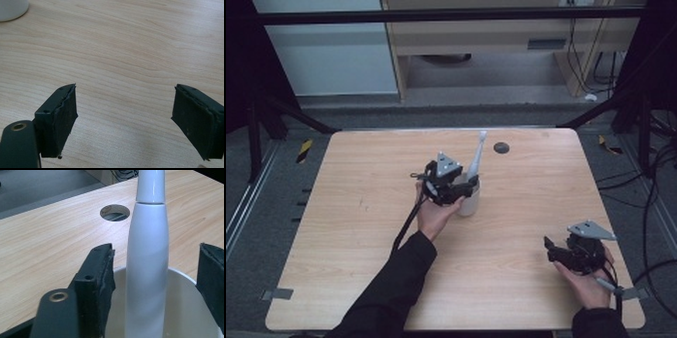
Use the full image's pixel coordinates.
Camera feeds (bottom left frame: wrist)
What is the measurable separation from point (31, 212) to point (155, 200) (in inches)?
11.88

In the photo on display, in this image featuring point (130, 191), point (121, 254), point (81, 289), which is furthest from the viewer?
point (130, 191)

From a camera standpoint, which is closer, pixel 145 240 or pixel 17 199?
pixel 145 240

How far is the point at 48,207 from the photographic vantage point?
1.186 ft

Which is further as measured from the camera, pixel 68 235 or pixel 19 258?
pixel 68 235

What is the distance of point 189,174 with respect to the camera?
0.437 metres

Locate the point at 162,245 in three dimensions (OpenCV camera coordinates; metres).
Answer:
(0.023, -0.004, 0.093)

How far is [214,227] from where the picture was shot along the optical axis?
0.308 meters

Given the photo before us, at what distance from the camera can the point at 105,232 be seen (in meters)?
0.307

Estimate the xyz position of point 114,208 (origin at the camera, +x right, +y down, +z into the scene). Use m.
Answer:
(0.006, -0.076, 0.351)

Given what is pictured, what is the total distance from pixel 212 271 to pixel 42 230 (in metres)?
0.276

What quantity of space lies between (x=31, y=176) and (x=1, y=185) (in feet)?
0.792

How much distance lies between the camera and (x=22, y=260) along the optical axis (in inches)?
10.75

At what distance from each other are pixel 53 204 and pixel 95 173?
1511 mm

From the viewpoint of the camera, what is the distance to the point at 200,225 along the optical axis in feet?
1.026

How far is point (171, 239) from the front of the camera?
29.2 cm

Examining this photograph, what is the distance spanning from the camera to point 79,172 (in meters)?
1.854
